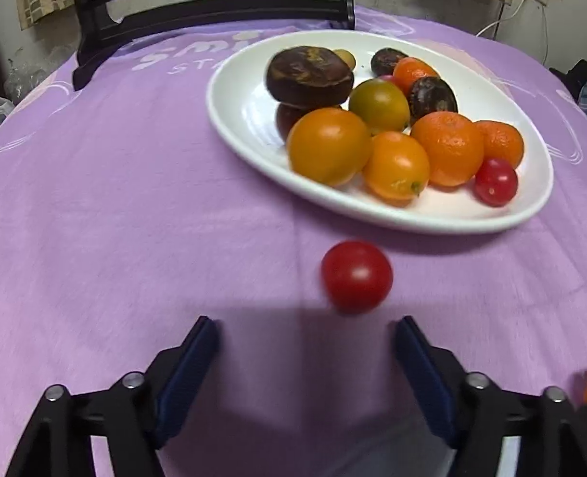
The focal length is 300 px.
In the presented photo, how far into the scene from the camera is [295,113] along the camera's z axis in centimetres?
14.1

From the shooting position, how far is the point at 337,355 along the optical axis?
0.377 ft

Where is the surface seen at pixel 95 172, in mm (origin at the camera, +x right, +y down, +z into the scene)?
(-140, -48, 172)

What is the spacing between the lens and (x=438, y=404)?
6.8 cm

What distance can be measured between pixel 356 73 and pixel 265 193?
0.557ft

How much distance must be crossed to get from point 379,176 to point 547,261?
0.133 meters

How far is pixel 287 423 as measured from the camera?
0.327 feet

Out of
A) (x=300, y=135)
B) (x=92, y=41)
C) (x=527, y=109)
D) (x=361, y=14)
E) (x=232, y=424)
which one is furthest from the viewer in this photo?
(x=361, y=14)

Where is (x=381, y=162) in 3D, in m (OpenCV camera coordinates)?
(0.041, -0.035, 0.131)

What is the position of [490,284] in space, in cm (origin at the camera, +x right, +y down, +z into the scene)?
(10.6, 2.4, 13.3)

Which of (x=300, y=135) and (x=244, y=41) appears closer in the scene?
(x=300, y=135)

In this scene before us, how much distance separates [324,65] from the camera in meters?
0.122

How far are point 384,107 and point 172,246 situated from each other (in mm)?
144

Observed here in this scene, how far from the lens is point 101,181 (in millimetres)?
167

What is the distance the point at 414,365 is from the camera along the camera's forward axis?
91 mm

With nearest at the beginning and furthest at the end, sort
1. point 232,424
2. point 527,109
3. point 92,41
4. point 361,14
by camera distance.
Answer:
point 232,424
point 527,109
point 92,41
point 361,14

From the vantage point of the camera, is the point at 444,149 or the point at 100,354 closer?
the point at 100,354

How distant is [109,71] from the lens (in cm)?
27.7

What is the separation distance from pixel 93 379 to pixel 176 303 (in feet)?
0.189

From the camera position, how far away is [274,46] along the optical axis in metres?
0.224

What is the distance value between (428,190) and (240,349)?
0.430 feet

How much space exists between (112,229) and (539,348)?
24.8cm

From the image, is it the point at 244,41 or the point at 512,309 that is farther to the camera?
the point at 244,41
